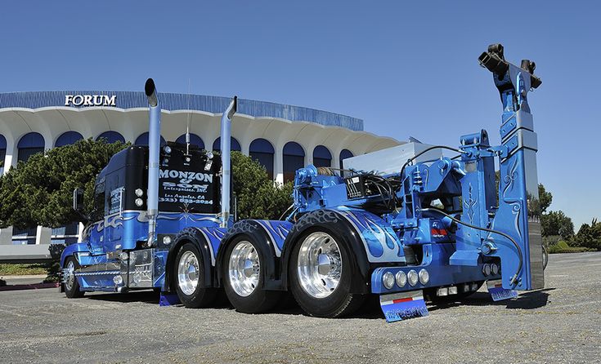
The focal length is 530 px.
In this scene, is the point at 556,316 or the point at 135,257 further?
the point at 135,257

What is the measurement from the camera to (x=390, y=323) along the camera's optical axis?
18.7 ft

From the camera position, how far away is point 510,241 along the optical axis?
6.07 metres

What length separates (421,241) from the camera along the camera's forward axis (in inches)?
254

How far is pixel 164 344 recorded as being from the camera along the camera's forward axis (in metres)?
5.09

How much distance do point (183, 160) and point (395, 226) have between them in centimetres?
542

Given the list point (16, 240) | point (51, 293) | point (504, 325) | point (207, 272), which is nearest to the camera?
point (504, 325)

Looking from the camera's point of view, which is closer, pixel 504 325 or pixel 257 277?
pixel 504 325

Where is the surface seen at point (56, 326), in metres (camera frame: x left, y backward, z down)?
(3.10, -6.71, 1.85)

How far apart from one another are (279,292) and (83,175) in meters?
23.5

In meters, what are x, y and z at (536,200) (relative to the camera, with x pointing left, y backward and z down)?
(-2.84, -6.34, 0.22)

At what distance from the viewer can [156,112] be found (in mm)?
9836

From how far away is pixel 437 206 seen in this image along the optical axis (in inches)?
287

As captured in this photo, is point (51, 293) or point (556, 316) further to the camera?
point (51, 293)

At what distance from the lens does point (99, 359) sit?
4.44 meters

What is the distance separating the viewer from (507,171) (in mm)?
6312

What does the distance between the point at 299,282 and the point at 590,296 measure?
13.7 feet

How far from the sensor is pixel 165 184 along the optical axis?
10.3 meters

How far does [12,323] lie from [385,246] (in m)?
5.17

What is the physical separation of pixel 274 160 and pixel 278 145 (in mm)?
1457

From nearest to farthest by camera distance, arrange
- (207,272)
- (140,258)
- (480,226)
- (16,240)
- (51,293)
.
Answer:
(480,226) < (207,272) < (140,258) < (51,293) < (16,240)

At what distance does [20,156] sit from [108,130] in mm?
8474

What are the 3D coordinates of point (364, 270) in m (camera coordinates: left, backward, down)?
(-0.71, -5.84, 0.98)
